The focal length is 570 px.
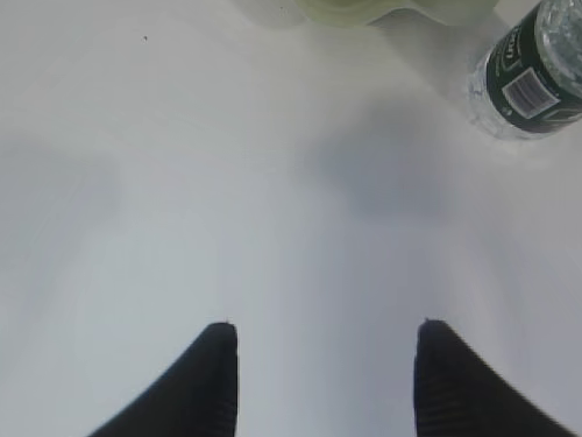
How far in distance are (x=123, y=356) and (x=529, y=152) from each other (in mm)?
256

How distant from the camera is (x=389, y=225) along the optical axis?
1.062ft

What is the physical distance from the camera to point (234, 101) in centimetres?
32.6

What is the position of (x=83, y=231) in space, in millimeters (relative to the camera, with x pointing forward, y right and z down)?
(310, -110, 7)

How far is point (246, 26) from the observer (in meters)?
0.33

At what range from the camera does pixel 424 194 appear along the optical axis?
12.90 inches

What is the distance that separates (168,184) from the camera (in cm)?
31.7

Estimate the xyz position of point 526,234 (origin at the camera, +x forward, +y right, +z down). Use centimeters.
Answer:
(32.9, 13.7, 0.9)

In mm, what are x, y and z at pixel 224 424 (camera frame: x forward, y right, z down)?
(107, -12, 38)

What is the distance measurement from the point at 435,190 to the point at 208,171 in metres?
0.13

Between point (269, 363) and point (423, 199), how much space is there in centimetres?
12.6

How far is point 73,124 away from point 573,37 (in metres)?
0.25

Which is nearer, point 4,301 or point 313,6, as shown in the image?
point 4,301

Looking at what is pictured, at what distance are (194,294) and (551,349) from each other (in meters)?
0.20

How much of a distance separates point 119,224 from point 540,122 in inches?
9.01

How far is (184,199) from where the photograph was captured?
31.6cm

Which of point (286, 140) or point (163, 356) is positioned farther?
point (286, 140)

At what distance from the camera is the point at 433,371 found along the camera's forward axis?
0.10m

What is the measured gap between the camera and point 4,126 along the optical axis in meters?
0.31

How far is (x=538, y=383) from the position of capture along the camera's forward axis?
12.55 inches

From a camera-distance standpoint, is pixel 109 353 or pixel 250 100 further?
pixel 250 100
